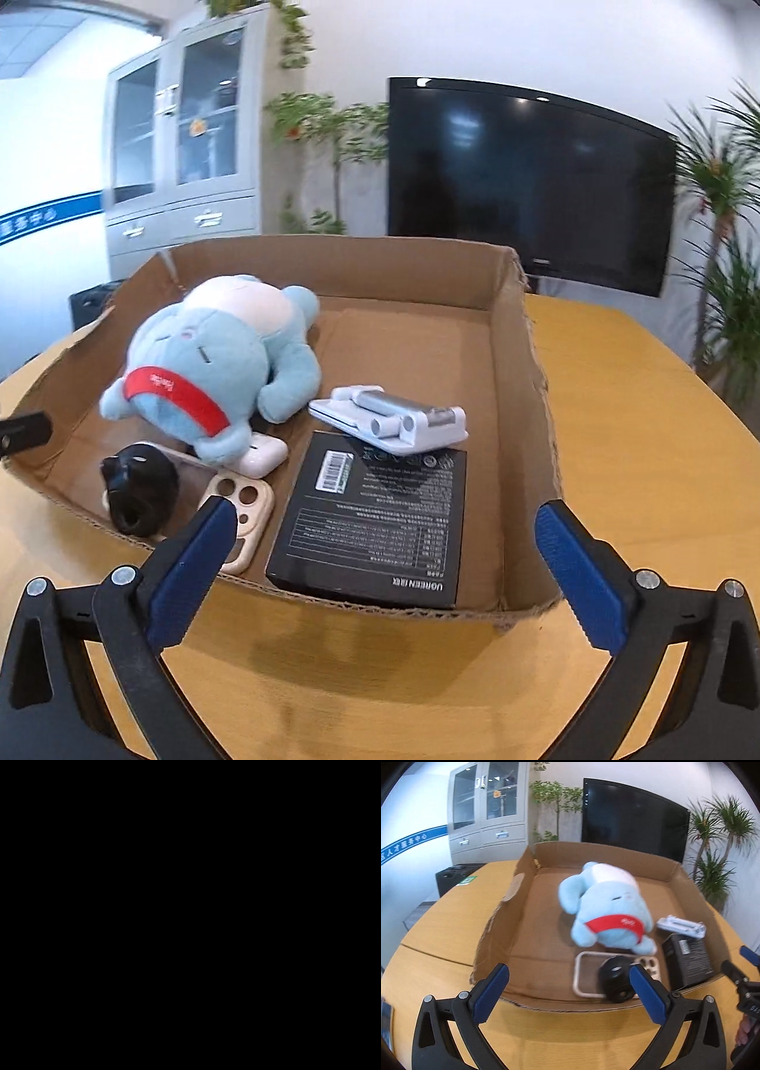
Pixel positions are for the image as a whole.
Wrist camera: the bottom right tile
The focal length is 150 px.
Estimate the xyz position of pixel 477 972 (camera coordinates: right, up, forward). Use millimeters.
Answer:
(-117, -70, 150)

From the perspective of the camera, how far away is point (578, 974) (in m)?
0.211

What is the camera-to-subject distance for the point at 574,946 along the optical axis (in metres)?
0.248

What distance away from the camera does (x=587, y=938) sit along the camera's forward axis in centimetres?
18.3

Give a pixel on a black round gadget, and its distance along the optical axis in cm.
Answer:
(614, 978), 15.6 cm

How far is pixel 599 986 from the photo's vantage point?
201 mm

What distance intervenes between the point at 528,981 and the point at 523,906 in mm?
161

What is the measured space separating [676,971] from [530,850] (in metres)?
0.416

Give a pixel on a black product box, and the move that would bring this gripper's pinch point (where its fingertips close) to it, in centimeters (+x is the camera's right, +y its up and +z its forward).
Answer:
[688,959], offset (20.8, -3.9, 4.9)

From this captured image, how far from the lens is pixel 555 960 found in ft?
0.755

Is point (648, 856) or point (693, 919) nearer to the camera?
point (693, 919)

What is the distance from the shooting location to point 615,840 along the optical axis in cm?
107.3

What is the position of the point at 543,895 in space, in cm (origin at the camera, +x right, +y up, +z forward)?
(-5.6, 4.9, 32.2)

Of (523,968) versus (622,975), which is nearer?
(622,975)

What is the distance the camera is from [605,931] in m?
0.188

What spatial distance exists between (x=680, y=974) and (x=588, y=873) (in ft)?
0.788

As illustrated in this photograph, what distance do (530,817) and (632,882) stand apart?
1.104 m

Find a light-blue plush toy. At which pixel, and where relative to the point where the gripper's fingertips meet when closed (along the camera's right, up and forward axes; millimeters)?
(608, 914), offset (53, 40, 54)

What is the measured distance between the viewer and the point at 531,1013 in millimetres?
176

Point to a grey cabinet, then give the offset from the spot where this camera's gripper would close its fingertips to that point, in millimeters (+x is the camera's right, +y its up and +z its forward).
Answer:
[485,821], offset (-665, 809, 702)

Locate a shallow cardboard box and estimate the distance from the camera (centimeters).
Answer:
[504, 914], 22.6 centimeters

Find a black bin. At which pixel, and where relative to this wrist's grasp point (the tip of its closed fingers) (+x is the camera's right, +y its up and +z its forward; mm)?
[454, 875], offset (-792, 326, 620)

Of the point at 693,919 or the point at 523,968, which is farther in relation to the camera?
the point at 693,919
